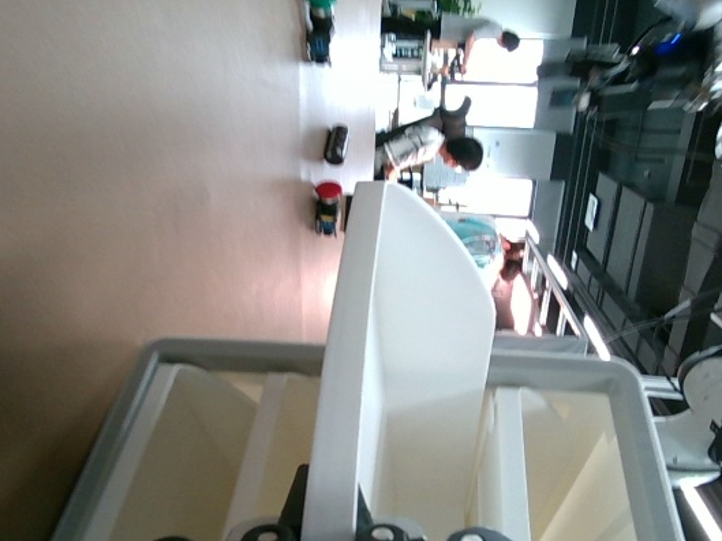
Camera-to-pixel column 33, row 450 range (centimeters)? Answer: 23.0 centimetres
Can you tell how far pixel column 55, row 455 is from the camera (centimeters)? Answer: 24.5 centimetres
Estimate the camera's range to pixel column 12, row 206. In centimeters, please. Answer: 21.3 centimetres
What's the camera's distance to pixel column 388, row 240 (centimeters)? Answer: 21.3 centimetres
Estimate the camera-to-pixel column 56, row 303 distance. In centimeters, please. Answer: 24.1 centimetres
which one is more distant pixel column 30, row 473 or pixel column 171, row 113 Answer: pixel column 171, row 113
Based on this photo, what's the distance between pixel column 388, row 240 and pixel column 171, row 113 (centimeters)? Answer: 19.8 centimetres
